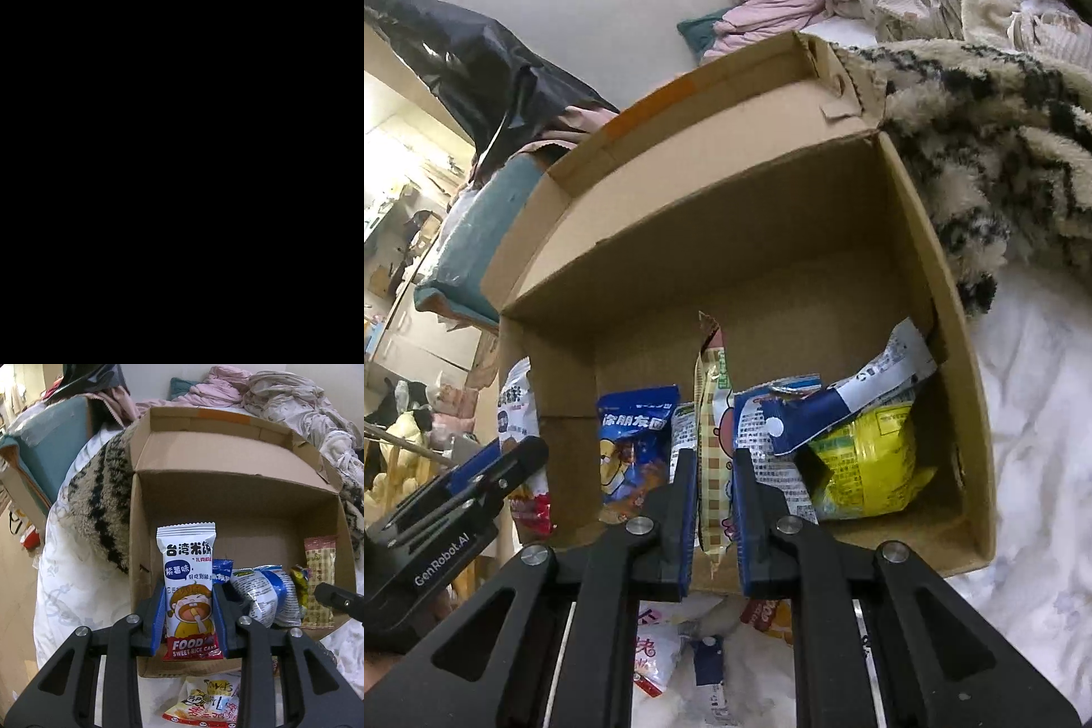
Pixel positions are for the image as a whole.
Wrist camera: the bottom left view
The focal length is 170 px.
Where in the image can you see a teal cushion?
[47,448]

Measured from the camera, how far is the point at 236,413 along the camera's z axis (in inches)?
9.34

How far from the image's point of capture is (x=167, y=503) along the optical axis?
0.684 ft

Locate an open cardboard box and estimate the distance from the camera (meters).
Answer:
(243, 521), 0.257 meters

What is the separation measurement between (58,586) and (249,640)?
0.296 meters

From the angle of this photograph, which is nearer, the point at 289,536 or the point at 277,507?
the point at 277,507

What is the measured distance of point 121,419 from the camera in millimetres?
576

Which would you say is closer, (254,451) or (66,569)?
(254,451)

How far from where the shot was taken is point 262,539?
0.252 m

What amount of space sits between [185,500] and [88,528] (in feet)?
0.452

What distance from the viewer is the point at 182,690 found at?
0.543 feet

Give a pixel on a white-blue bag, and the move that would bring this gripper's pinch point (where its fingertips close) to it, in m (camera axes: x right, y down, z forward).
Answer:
(264, 591), offset (0.091, 0.020, 0.049)

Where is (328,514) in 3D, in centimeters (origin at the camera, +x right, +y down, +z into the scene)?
(23.3, -4.9, 19.7)

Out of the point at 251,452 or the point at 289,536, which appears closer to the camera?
the point at 251,452

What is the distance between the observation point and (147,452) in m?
0.179

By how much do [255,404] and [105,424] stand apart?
98.9 cm

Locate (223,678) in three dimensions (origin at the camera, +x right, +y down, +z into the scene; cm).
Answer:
(4.2, 14.1, 13.9)

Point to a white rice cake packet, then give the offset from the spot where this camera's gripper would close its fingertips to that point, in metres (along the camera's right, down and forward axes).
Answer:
(188, 580), offset (0.000, -0.011, -0.020)

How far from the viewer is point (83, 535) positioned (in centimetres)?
21.6

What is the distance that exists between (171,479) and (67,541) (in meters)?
0.254

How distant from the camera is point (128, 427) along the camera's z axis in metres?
0.232
